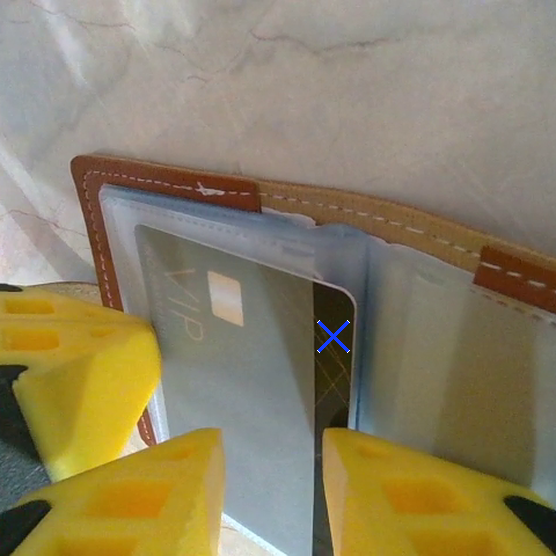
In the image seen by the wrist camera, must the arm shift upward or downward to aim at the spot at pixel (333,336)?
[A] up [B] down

A

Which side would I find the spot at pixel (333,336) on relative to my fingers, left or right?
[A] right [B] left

A

